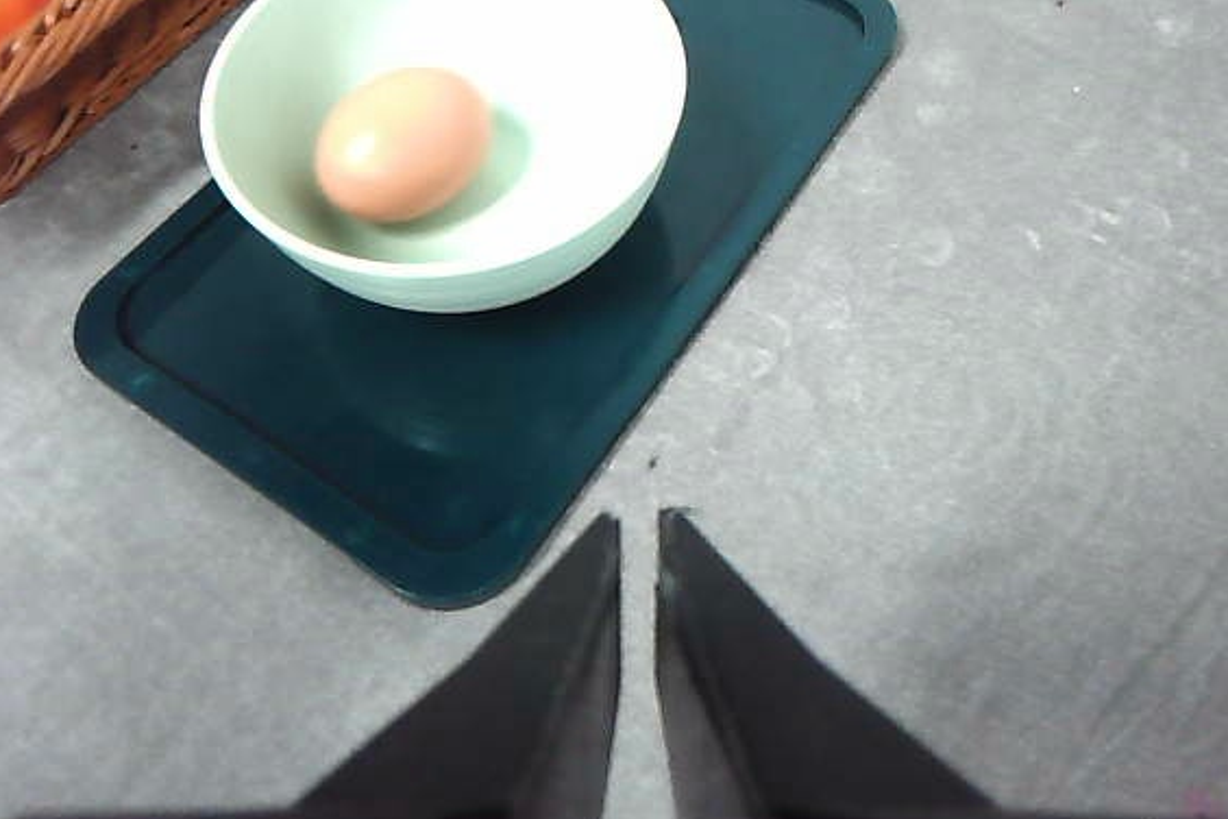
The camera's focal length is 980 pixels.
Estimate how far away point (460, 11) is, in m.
0.317
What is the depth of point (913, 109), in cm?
34.7
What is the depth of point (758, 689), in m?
0.082
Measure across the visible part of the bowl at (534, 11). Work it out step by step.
Real span: about 12.9 cm
Edge pixels: (227, 36), (657, 179)
Span in pixels = sqrt((657 - 227)^2 + (179 - 36)^2) = 453 px
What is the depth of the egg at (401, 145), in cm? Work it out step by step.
Real span: about 5.5 cm
Edge pixels: (320, 186), (485, 103)
Span in pixels = sqrt((485 - 320)^2 + (186 - 103)^2) = 185 px
Depth = focal length * real span / span in pixels = 980 * 5.5 / 185 = 29.1 cm
